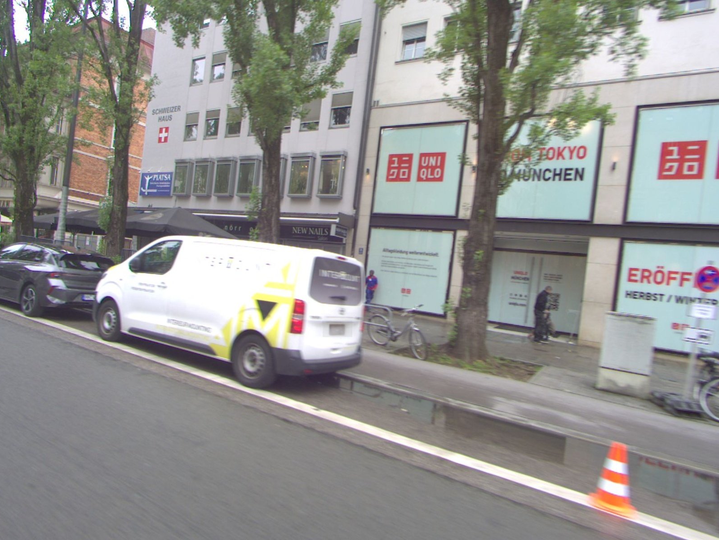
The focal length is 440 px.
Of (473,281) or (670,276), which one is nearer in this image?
(473,281)

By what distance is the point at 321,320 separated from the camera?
570 cm

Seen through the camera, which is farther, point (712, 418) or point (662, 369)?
point (662, 369)

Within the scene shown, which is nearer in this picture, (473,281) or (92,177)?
(473,281)

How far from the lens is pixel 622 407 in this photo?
710 centimetres

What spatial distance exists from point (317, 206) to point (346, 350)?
1489 cm

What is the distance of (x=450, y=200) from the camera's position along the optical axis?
685 inches

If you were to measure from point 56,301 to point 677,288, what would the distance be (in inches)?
643

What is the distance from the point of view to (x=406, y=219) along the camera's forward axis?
60.1ft

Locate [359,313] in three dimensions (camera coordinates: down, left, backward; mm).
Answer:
(627, 9, -6553)

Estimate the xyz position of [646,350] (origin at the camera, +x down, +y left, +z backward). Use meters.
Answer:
(1.34, -4.96, -7.83)

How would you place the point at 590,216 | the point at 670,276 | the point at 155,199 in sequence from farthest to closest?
the point at 155,199 > the point at 590,216 > the point at 670,276

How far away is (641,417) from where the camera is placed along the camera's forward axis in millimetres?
6704

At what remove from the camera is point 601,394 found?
784cm

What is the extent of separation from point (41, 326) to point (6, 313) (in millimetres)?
1667

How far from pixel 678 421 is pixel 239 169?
2106cm

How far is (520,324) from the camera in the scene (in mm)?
17835

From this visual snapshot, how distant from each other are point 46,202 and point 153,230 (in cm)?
2164

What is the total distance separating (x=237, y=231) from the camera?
22.5 m

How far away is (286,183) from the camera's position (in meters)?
21.6

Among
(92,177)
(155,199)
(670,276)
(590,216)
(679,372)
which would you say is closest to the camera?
(679,372)

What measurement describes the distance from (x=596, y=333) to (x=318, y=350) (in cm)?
1221

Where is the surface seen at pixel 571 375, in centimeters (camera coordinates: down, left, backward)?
(209, -436, -924)
